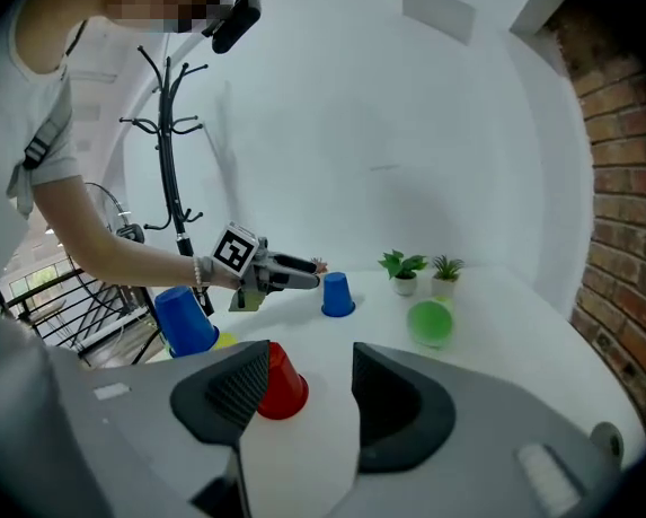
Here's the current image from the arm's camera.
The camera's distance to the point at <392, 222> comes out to 471 mm.
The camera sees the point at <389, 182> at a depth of 441 mm.
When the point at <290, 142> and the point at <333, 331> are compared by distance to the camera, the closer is the point at <333, 331>.
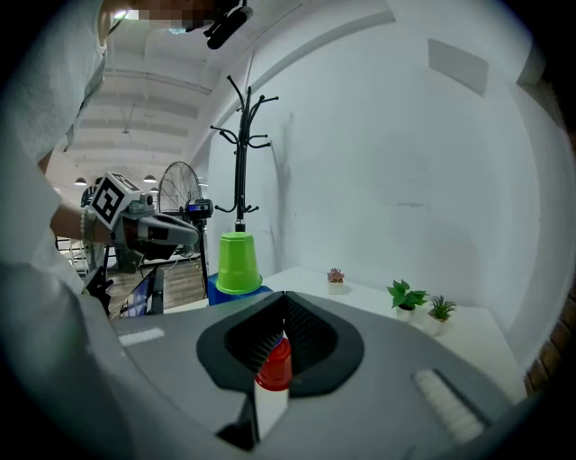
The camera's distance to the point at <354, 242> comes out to 478 mm.
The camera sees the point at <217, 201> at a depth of 1407 mm.
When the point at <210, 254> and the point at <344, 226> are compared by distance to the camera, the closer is the point at <344, 226>.
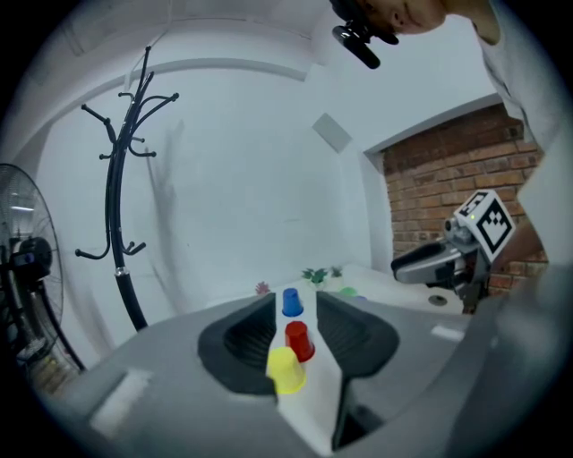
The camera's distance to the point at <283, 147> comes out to 642 mm.
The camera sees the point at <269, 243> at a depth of 607 mm.
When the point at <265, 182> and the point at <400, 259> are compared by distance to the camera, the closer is the point at <400, 259>.
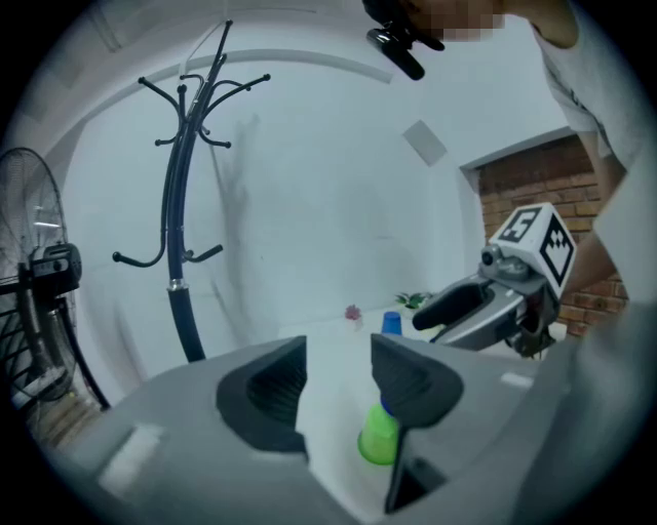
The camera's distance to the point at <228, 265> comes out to 464 mm.
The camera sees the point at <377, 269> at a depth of 626 mm.
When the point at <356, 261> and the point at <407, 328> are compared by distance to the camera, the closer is the point at <407, 328>.
